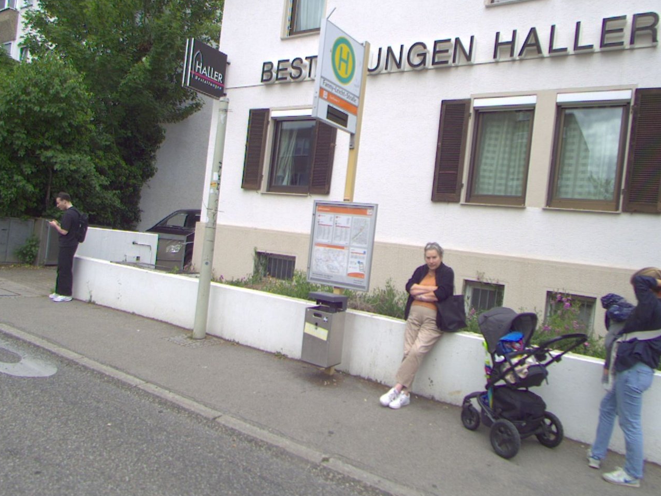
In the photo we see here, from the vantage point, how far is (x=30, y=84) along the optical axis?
36.9 feet

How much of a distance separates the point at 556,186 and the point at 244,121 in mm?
6471

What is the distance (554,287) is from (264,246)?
5518mm

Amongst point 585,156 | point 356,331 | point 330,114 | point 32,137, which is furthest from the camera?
point 32,137

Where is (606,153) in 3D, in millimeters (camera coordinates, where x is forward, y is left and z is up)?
(7476, -4046, 1327)

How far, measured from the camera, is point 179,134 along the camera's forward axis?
733 inches

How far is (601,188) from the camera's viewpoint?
751 cm

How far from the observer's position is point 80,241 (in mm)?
8587

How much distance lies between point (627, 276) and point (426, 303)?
3492 mm

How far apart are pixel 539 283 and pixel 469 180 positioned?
194 cm

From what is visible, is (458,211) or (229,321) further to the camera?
(458,211)

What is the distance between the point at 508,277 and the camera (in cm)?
772

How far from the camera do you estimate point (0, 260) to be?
475 inches

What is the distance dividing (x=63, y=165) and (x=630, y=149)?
11453mm

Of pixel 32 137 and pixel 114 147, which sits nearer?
pixel 32 137

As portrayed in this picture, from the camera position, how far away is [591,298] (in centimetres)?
719

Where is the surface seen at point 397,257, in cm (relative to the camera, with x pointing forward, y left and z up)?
(877, -114, -15)

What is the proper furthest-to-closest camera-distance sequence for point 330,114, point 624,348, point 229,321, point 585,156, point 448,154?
point 448,154, point 585,156, point 229,321, point 330,114, point 624,348

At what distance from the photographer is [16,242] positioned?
486 inches

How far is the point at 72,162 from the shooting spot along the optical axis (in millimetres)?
12807

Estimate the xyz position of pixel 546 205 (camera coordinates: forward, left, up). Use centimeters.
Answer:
(750, -317, 60)

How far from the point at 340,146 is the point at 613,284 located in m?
5.08

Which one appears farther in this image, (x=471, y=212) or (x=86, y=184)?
(x=86, y=184)
